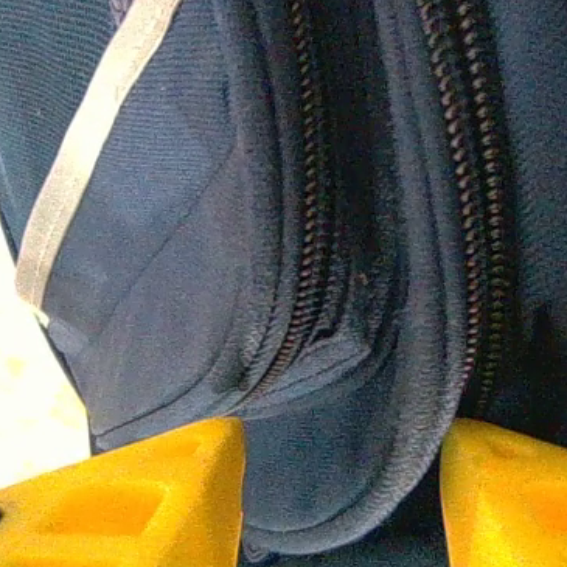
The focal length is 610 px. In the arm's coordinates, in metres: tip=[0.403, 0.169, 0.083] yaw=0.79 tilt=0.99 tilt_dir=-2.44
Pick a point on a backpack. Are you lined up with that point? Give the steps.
Backpack: pixel (373, 146)
Going straight down, the gripper lands at: (367, 436)
Offset right in the picture ≈ -0.004 m
Offset up in the picture ≈ 0.045 m
Picture right, in the arm's axes = (cos(yaw), sin(yaw)) = (cos(0.79), sin(0.79)) = (0.704, 0.710)
Picture up, in the arm's axes = (-sin(yaw), cos(yaw)) = (-0.710, 0.704)
Move = offset right × picture right + offset up × picture up = -0.004 × (0.704, 0.710) + 0.045 × (-0.710, 0.704) = (-0.035, 0.029) m
Goal = tip + move = (0.403, 0.169) + (-0.035, 0.029) = (0.368, 0.198) m
Distance to move = √((-0.035)² + 0.029²) = 0.045 m
Lined up (within 0.02 m)? 0.045 ≥ 0.02, so no
